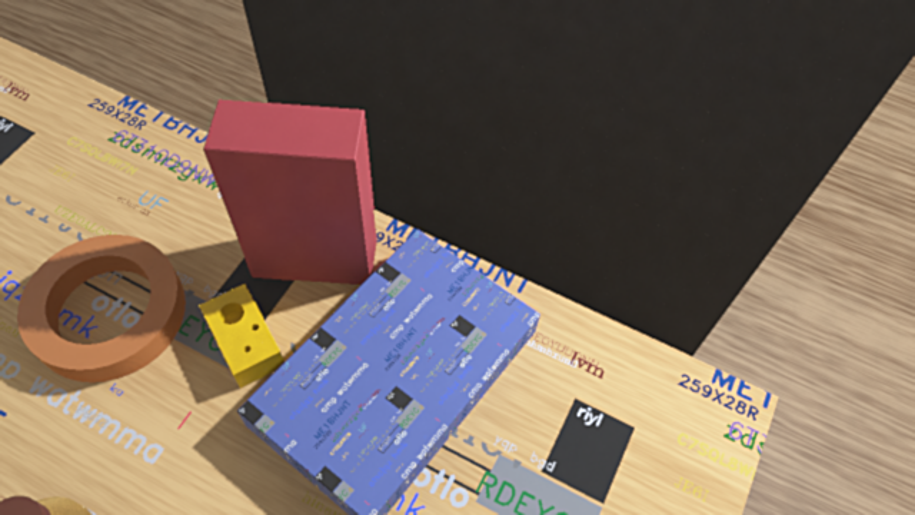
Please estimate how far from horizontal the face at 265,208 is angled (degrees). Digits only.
90

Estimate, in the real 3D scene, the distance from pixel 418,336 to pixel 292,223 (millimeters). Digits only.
122

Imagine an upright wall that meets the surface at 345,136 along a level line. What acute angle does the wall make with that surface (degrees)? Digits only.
90

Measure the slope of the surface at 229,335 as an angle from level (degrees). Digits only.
0

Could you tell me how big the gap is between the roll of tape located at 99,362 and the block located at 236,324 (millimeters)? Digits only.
19

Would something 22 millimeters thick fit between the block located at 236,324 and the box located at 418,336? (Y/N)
N.

